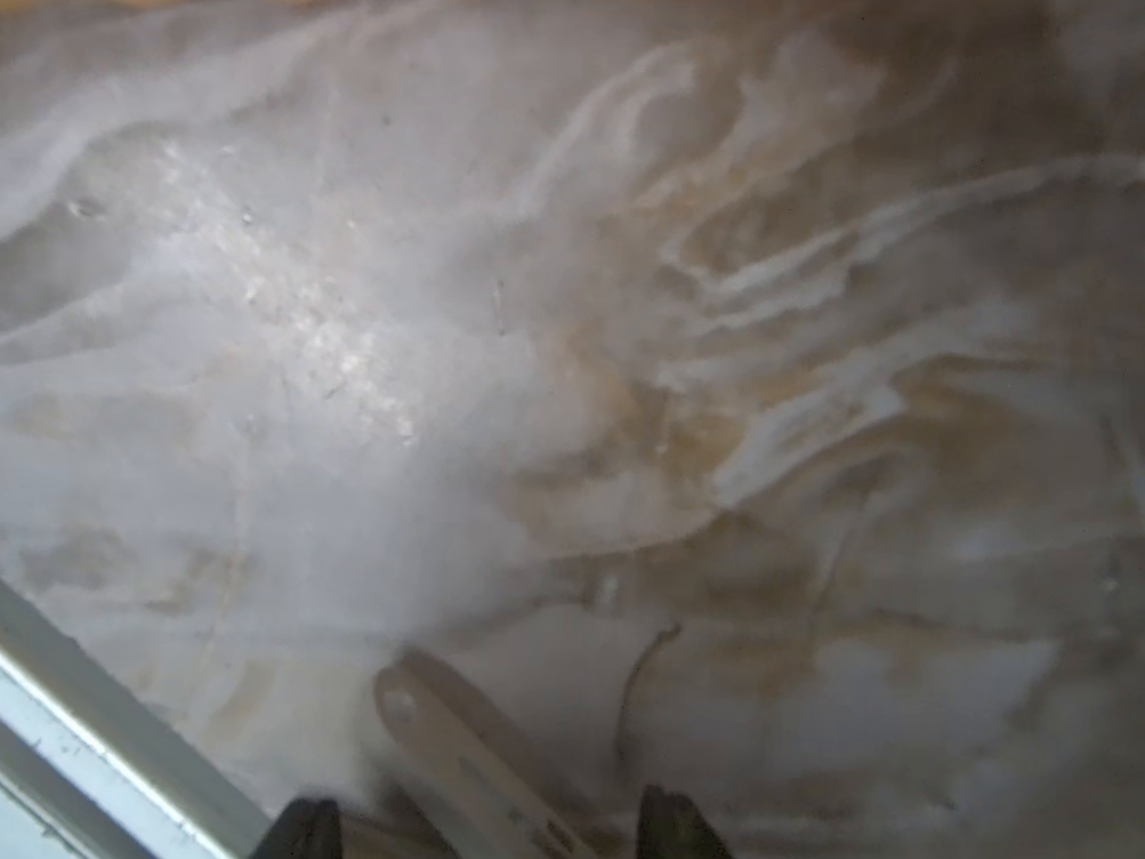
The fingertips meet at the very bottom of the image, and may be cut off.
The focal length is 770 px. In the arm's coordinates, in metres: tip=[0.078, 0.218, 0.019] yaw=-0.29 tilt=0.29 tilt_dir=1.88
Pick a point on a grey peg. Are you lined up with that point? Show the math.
Grey peg: pixel (443, 727)
Spot straight below the gripper: (497, 838)
Error right in the image ≈ -0.008 m
Error up in the image ≈ 0.010 m
Image right, in the arm's axes = (cos(yaw), sin(yaw)) = (cos(-0.29), sin(-0.29)) = (0.958, -0.286)
Image up, in the arm's axes = (-sin(yaw), cos(yaw)) = (0.286, 0.958)
Move = error right × image right + error up × image up = -0.008 × (0.958, -0.286) + 0.010 × (0.286, 0.958) = (-0.005, 0.012) m
Target = tip + move = (0.078, 0.218) + (-0.005, 0.012) = (0.073, 0.230) m
Distance to move = √((-0.005)² + 0.012²) = 0.013 m
Lined up (within 0.02 m)? 0.013 < 0.02, so yes
